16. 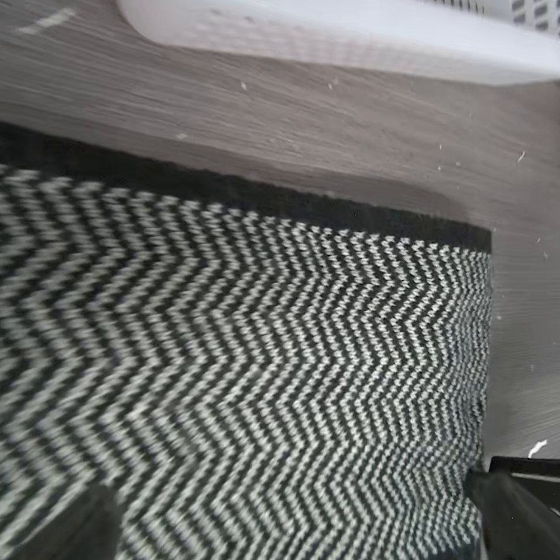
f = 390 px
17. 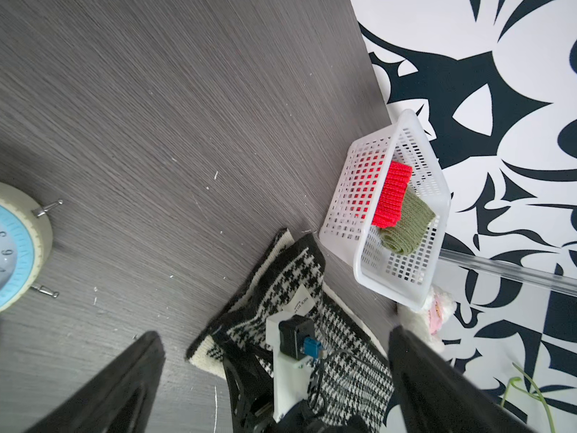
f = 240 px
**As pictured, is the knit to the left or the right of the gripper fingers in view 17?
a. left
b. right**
b

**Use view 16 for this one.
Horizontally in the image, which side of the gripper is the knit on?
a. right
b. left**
b

